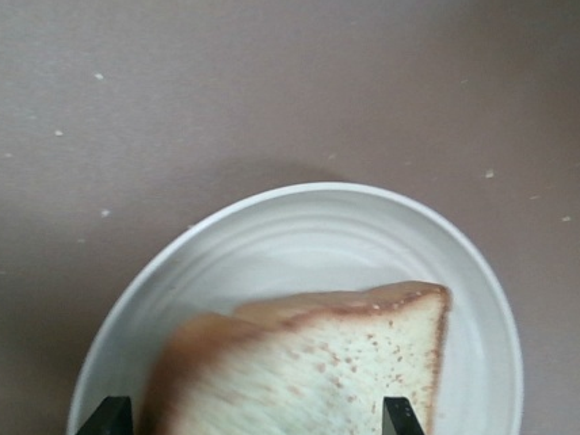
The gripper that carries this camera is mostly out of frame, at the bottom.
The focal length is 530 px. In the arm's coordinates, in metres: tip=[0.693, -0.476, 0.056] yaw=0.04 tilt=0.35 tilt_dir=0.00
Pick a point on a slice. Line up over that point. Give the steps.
Slice: pixel (260, 427)
Spot straight below the gripper: (247, 399)
Error right in the image: about 0.004 m
Error up in the image: about -0.010 m
Image right, in the arm's axes = (cos(yaw), sin(yaw)) = (cos(0.04), sin(0.04)) = (0.999, 0.040)
Image up, in the arm's axes = (-sin(yaw), cos(yaw)) = (-0.040, 0.999)
Move = error right * image right + error up * image up = 0.004 * (0.999, 0.040) + (-0.010) * (-0.040, 0.999) = (0.004, -0.010) m
New position = tip + move = (0.693, -0.476) + (0.004, -0.010) = (0.697, -0.486) m
Length of the move = sqrt(0.004^2 + (-0.010)^2) = 0.011 m
Lined up already (within 0.02 m)? 0.011 < 0.02, so yes
